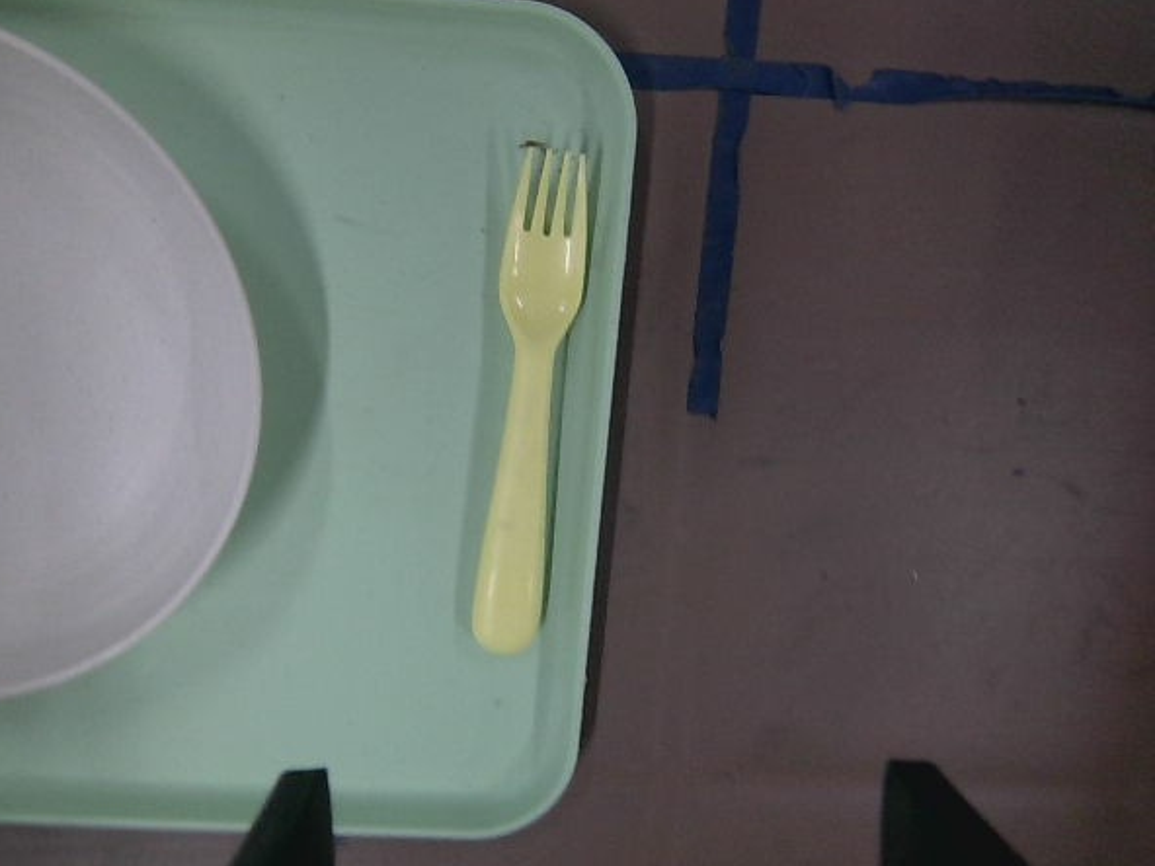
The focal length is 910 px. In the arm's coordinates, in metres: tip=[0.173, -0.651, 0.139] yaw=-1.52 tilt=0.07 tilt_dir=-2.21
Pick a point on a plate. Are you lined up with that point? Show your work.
Plate: at (82, 342)
Where the gripper would land: (550, 576)
Gap right in the image ≈ -0.139 m
Gap up in the image ≈ 0.080 m
Image right, in the arm's axes = (cos(yaw), sin(yaw)) = (cos(-1.52), sin(-1.52)) = (0.051, -0.999)
Image up, in the arm's axes = (-sin(yaw), cos(yaw)) = (0.999, 0.051)
Move = gap right × image right + gap up × image up = -0.139 × (0.051, -0.999) + 0.080 × (0.999, 0.051) = (0.073, 0.143) m
Target = tip + move = (0.173, -0.651) + (0.073, 0.143) = (0.246, -0.508) m
Distance to move = √(0.073² + 0.143²) = 0.161 m
Lined up (within 0.02 m)? 0.161 ≥ 0.02, so no
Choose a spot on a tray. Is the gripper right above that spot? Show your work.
Tray: at (346, 129)
Where the gripper would land: (550, 576)
Gap right in the image ≈ -0.058 m
Gap up in the image ≈ 0.140 m
Image right, in the arm's axes = (cos(yaw), sin(yaw)) = (cos(-1.52), sin(-1.52)) = (0.051, -0.999)
Image up, in the arm's axes = (-sin(yaw), cos(yaw)) = (0.999, 0.051)
Move = gap right × image right + gap up × image up = -0.058 × (0.051, -0.999) + 0.140 × (0.999, 0.051) = (0.137, 0.065) m
Target = tip + move = (0.173, -0.651) + (0.137, 0.065) = (0.310, -0.586) m
Distance to move = √(0.137² + 0.065²) = 0.152 m
Lined up (within 0.02 m)? 0.152 ≥ 0.02, so no
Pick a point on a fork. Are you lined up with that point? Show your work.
Fork: at (545, 240)
Where the gripper would land: (550, 576)
Gap right in the image ≈ -0.001 m
Gap up in the image ≈ 0.107 m
Image right, in the arm's axes = (cos(yaw), sin(yaw)) = (cos(-1.52), sin(-1.52)) = (0.051, -0.999)
Image up, in the arm's axes = (-sin(yaw), cos(yaw)) = (0.999, 0.051)
Move = gap right × image right + gap up × image up = -0.001 × (0.051, -0.999) + 0.107 × (0.999, 0.051) = (0.107, 0.006) m
Target = tip + move = (0.173, -0.651) + (0.107, 0.006) = (0.280, -0.645) m
Distance to move = √(0.107² + 0.006²) = 0.107 m
Lined up (within 0.02 m)? 0.107 ≥ 0.02, so no
